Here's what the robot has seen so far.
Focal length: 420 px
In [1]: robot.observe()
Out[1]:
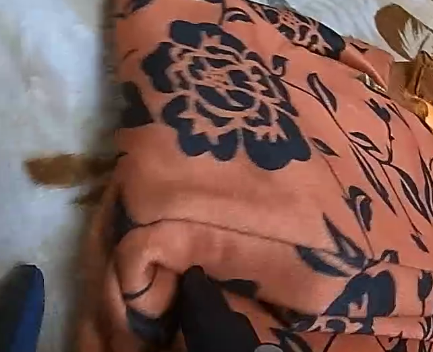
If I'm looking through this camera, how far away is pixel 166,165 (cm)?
around 12.3cm
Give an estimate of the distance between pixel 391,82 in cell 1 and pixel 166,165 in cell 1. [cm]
around 21.4cm
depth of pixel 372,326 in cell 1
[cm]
around 15.0cm
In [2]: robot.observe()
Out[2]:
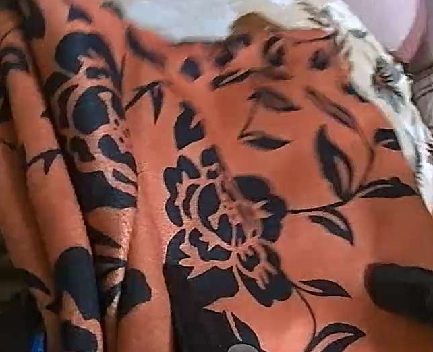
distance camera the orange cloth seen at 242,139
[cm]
around 18.9cm
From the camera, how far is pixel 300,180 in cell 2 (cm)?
around 18.8cm
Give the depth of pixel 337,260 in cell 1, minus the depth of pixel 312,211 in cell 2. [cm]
-4.9cm
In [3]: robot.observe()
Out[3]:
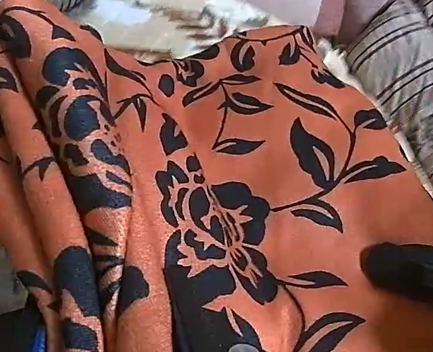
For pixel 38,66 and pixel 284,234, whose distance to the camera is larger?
pixel 284,234
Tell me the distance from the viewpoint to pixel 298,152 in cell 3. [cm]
around 19.5cm
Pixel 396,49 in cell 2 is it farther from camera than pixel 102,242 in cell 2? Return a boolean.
true
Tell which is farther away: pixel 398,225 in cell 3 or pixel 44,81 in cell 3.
pixel 398,225 in cell 3
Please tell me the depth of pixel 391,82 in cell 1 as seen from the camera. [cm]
around 27.1cm
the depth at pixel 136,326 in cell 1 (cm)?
around 10.5cm
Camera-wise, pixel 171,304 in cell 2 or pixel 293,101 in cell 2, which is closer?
pixel 171,304 in cell 2
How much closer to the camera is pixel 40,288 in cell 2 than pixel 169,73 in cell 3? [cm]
9.6cm
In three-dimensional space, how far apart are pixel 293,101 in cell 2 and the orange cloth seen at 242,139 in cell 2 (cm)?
around 4.0cm
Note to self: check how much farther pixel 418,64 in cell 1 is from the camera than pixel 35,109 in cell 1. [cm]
around 15.0cm
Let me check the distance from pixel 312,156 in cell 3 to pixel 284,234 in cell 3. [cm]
around 4.5cm
